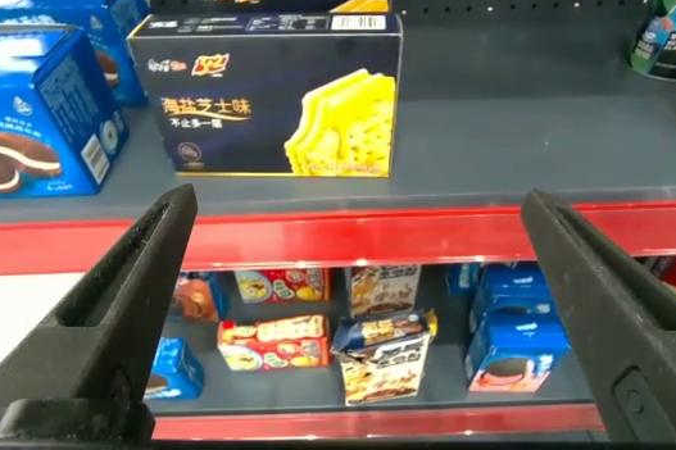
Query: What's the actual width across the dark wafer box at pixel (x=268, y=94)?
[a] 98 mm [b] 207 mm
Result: a
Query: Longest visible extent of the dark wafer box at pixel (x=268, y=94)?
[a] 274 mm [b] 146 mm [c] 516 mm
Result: b
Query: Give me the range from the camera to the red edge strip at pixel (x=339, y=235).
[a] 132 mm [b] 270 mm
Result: b
